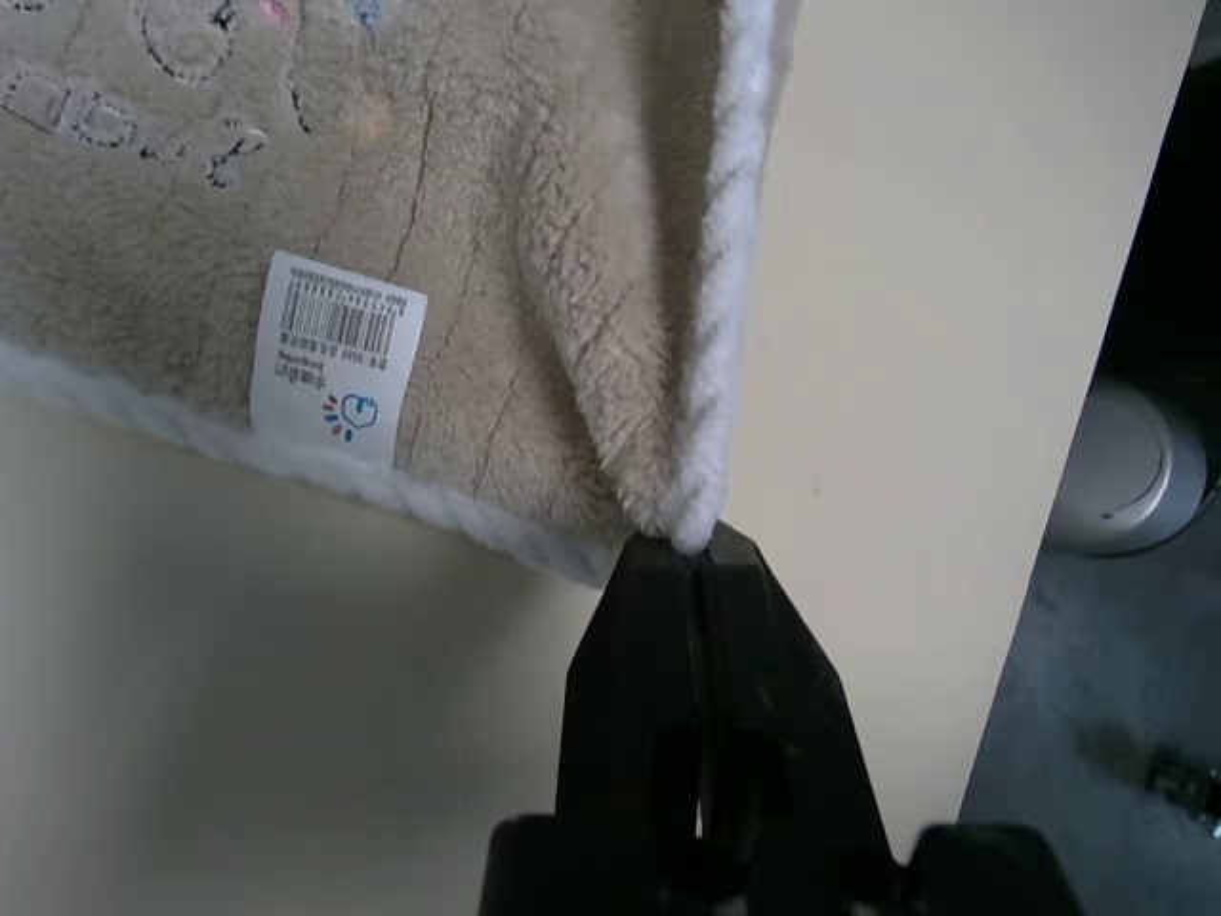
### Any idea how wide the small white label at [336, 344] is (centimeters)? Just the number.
2.4

